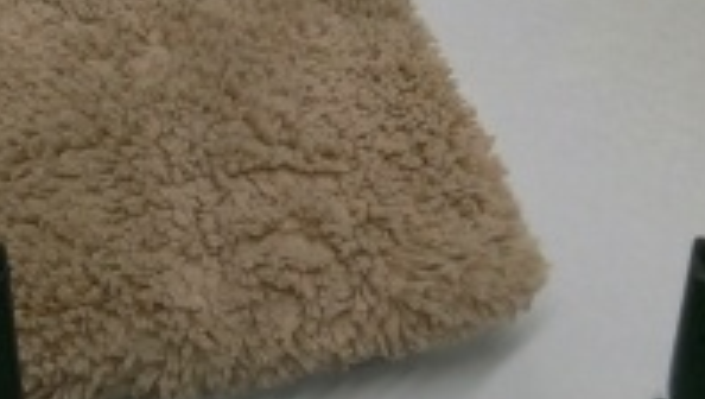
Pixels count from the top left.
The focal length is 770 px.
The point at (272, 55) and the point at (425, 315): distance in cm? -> Around 6.5 centimetres
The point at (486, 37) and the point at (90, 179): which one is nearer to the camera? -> The point at (90, 179)
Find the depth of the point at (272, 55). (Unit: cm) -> Around 16.5 centimetres
